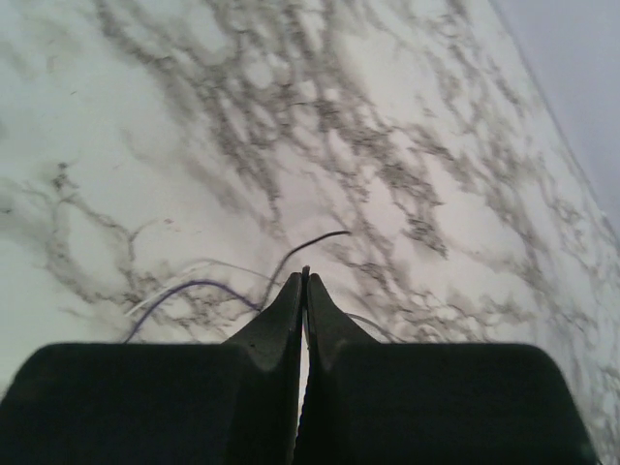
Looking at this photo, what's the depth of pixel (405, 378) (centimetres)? 3.2 centimetres.
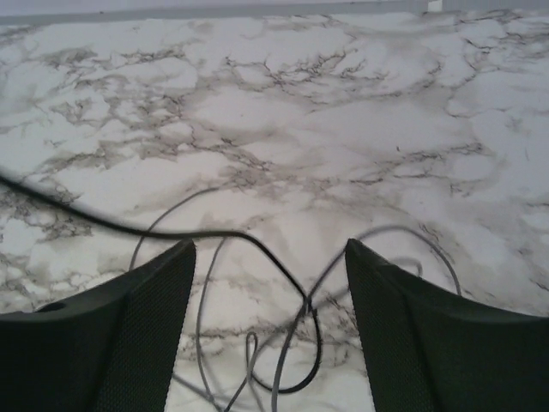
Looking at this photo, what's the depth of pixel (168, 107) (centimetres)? 41.1 centimetres.
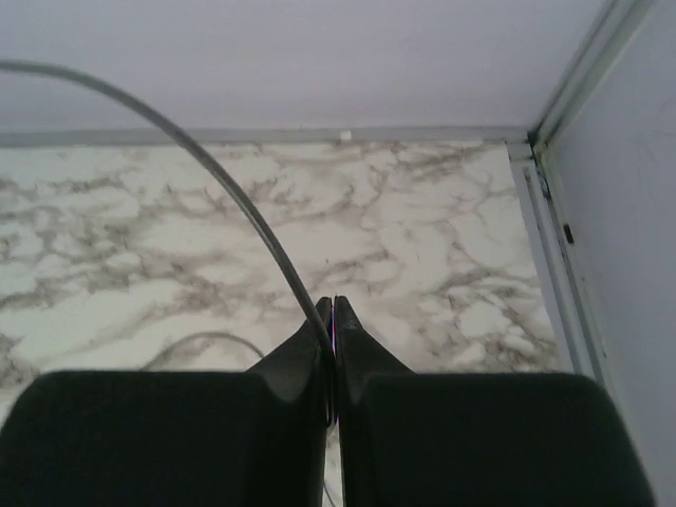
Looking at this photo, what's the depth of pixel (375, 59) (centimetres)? 51.2 centimetres.
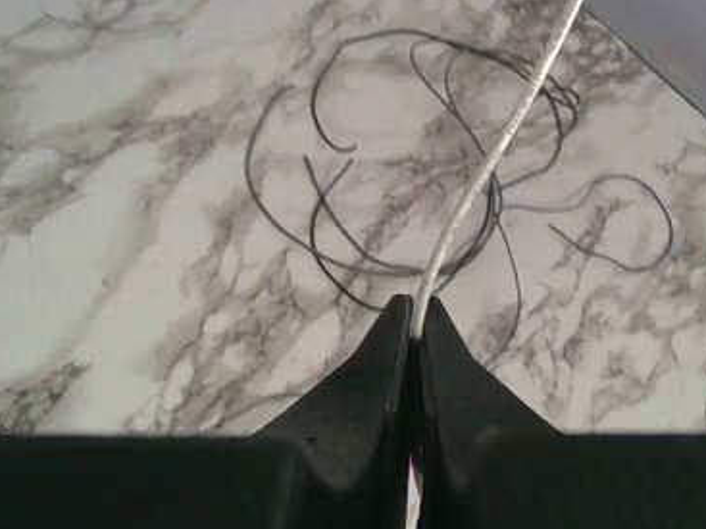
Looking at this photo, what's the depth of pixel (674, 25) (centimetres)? 75.7 centimetres.
